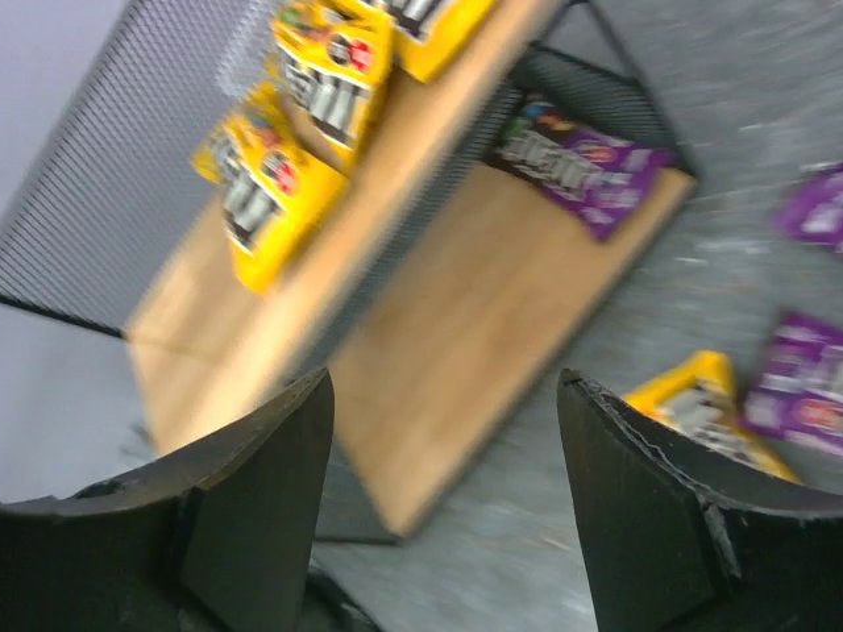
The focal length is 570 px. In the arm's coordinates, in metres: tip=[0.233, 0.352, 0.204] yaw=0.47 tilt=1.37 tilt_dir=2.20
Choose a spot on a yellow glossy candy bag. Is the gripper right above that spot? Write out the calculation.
Yellow glossy candy bag: at (335, 49)
Where the gripper would land: (675, 475)
Offset right in the image ≈ -0.051 m
Offset up in the image ≈ 0.151 m
Image right, in the arm's axes = (cos(yaw), sin(yaw)) = (cos(0.47), sin(0.47)) = (0.892, 0.453)
Image up, in the arm's axes = (-sin(yaw), cos(yaw)) = (-0.453, 0.892)
Move = offset right × image right + offset up × image up = -0.051 × (0.892, 0.453) + 0.151 × (-0.453, 0.892) = (-0.114, 0.112) m
Goal = tip + move = (0.233, 0.352) + (-0.114, 0.112) = (0.119, 0.464) m
Distance to move = √((-0.114)² + 0.112²) = 0.160 m
Lined up (within 0.02 m)? 0.160 ≥ 0.02, so no
